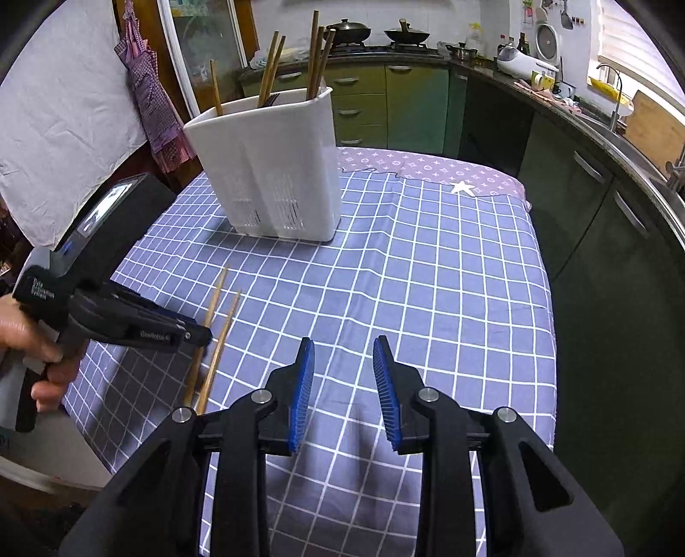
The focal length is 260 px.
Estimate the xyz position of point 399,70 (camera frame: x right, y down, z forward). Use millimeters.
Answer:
(348, -1253, 1148)

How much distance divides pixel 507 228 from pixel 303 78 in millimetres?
1543

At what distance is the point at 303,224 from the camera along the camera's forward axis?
27.6 cm

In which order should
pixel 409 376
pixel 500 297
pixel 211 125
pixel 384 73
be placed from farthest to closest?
1. pixel 384 73
2. pixel 500 297
3. pixel 211 125
4. pixel 409 376

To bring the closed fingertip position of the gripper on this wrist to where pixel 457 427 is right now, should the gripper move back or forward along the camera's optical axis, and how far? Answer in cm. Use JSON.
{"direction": "back", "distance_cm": 6.7}

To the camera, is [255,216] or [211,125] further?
[255,216]

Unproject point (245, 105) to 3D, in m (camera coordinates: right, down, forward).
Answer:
(-0.101, -0.190, 0.221)

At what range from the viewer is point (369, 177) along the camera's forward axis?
1.203ft

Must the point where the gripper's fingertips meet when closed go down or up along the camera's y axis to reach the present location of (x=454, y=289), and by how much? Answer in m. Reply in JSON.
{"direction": "up", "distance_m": 0.030}

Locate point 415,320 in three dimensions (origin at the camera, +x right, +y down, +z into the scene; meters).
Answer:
(0.067, 0.033, 0.225)

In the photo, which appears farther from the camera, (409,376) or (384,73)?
(384,73)

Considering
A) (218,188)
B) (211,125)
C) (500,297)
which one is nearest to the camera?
(211,125)

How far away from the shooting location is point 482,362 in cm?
19.3

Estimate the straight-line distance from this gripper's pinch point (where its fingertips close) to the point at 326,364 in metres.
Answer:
0.087

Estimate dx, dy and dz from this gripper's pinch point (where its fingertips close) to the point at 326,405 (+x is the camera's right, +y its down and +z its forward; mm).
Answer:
(-12, 59, 61)

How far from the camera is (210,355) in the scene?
22.3 centimetres

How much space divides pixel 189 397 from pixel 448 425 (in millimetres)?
223

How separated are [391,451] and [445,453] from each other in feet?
0.449

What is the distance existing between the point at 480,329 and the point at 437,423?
0.177 m

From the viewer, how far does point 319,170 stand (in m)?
0.219

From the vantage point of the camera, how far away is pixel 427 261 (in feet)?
0.861

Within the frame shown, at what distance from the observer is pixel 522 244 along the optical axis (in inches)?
10.35

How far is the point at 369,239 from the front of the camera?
288 millimetres

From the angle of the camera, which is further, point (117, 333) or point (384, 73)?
point (384, 73)

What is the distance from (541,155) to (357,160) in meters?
0.687

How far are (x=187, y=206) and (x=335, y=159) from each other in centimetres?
30.0

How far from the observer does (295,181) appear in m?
0.229
